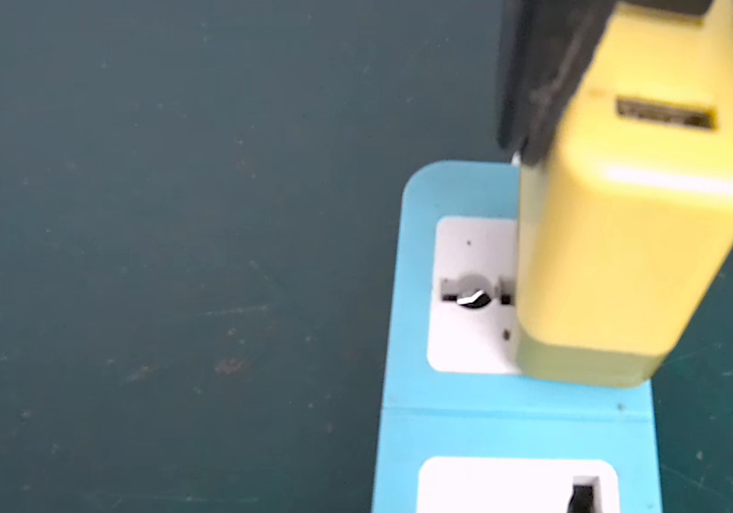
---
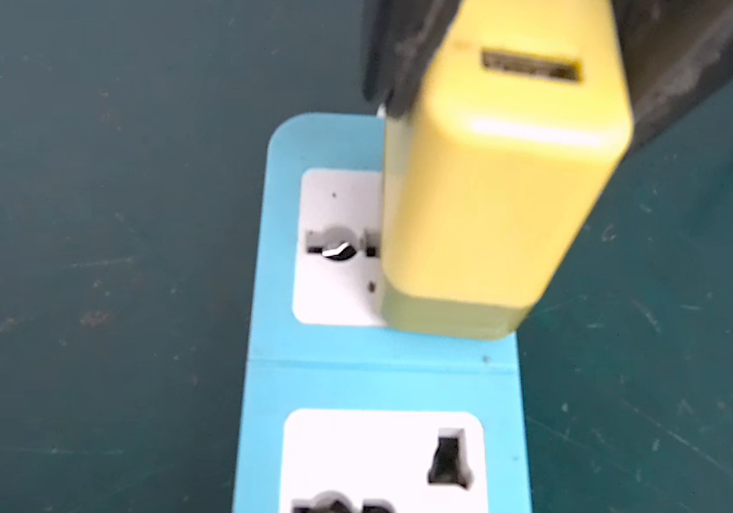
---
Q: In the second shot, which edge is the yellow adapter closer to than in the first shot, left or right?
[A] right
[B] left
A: B
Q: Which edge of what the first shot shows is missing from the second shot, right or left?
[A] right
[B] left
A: B
